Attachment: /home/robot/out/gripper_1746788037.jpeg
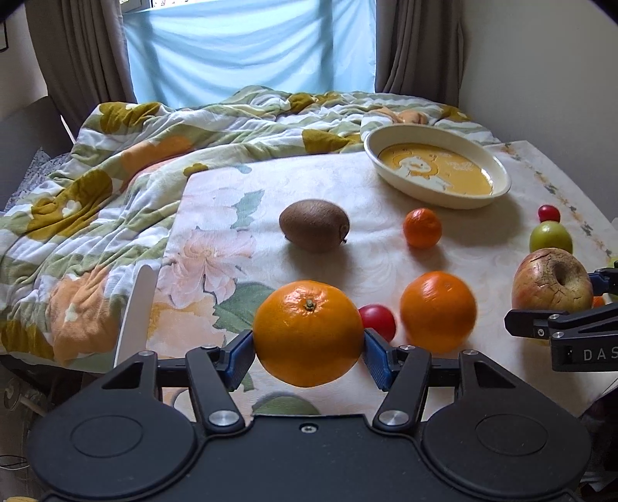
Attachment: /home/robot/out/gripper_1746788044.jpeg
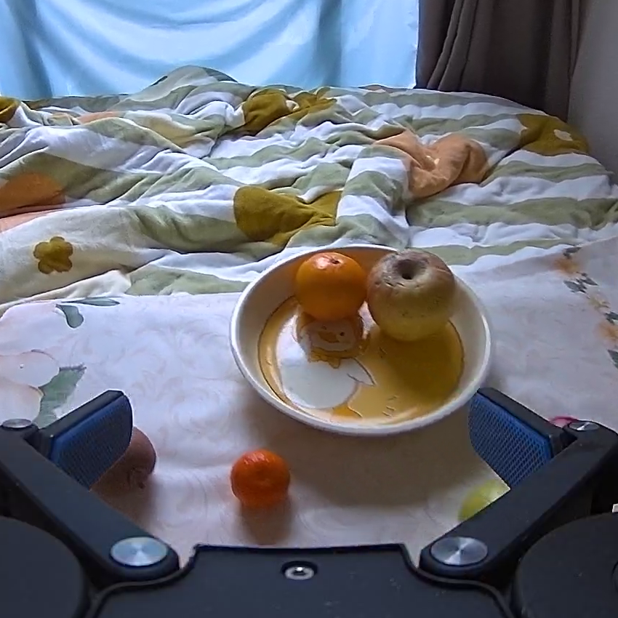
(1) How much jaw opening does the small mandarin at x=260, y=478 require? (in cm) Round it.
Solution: 4
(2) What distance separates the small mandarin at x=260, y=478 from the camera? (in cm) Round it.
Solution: 31
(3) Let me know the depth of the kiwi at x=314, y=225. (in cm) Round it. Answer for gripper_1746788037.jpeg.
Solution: 23
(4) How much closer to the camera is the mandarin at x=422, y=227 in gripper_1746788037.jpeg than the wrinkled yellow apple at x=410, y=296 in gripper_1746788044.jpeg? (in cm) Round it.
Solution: 15
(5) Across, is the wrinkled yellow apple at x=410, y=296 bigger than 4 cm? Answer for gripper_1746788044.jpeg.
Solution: yep
